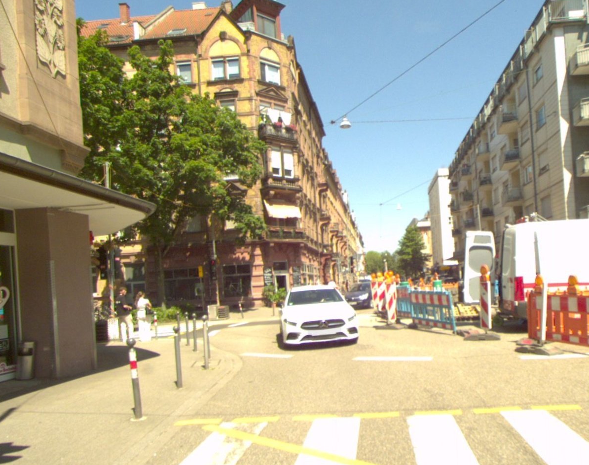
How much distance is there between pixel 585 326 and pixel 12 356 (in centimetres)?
996

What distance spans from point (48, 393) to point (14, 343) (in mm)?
981

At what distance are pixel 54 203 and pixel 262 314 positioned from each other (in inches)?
769

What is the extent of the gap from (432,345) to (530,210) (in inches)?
925

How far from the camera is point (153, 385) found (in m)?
7.91

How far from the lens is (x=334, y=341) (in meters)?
9.83

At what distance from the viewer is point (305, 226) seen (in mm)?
34625

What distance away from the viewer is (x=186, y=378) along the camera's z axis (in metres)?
8.46

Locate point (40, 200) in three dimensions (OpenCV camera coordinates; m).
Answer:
(-3.52, -0.40, 7.12)

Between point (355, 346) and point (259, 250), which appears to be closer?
point (355, 346)

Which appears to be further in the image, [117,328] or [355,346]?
[117,328]

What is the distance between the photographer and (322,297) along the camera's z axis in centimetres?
1199

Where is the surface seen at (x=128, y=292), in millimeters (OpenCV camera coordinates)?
(-10990, 4279, 32614)

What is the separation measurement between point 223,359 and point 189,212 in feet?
58.4

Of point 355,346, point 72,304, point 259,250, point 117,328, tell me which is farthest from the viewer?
point 259,250

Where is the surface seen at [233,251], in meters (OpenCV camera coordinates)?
(-3.81, 1.36, 30.93)

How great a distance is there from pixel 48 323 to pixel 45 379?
919 millimetres

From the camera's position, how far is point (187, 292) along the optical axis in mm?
31486

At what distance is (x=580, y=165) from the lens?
2222 centimetres

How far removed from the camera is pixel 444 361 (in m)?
7.83

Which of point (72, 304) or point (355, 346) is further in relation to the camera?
point (355, 346)

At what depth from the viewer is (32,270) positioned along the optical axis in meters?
7.88

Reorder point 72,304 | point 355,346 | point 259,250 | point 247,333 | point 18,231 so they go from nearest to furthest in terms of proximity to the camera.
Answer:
1. point 18,231
2. point 72,304
3. point 355,346
4. point 247,333
5. point 259,250
